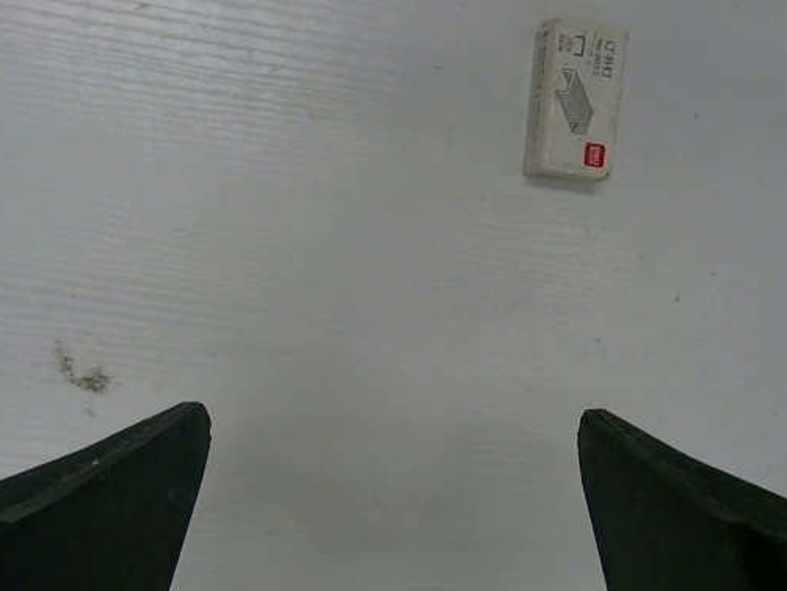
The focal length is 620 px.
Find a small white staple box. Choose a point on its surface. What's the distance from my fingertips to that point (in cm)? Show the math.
Where the fingertips would meet: pixel (389, 418), depth ≈ 14.9 cm
Small white staple box: pixel (577, 55), depth ≈ 21.9 cm
Forward = object depth - fingertip depth = 21.9 - 14.9 = 7.0 cm
Right of the fingertips ≈ 6.5 cm
Down from the fingertips ≈ -12.2 cm
Total distance = √(forward² + right² + down²) = √(7.0² + 6.5² + (-12.2)²) = 15.5 cm
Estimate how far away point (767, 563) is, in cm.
7.0
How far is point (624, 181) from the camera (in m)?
0.25
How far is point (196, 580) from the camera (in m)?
0.24
